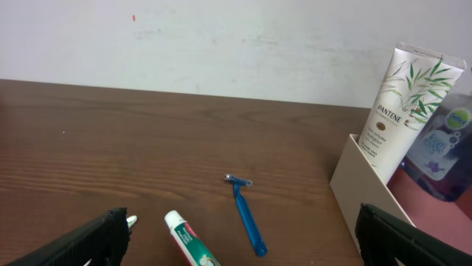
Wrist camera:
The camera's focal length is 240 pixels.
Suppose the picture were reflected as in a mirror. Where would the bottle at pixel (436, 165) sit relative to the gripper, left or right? left
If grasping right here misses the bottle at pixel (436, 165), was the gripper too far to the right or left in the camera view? left
